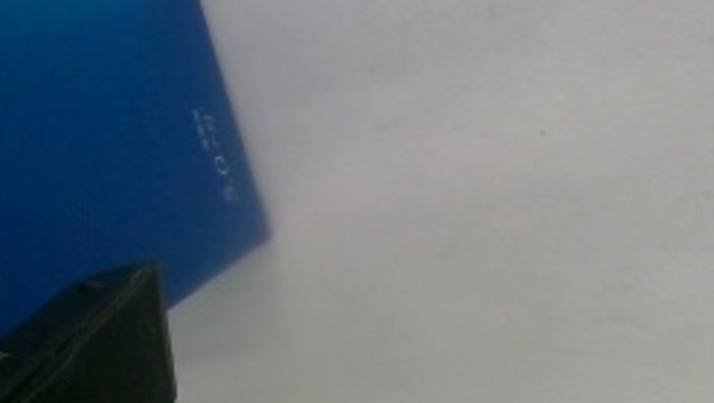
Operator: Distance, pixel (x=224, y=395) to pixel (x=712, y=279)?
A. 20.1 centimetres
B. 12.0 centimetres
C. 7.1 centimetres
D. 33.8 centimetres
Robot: A
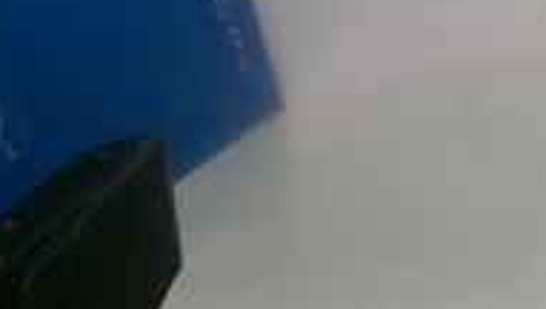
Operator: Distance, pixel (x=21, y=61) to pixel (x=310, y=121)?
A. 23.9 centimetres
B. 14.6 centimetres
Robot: B
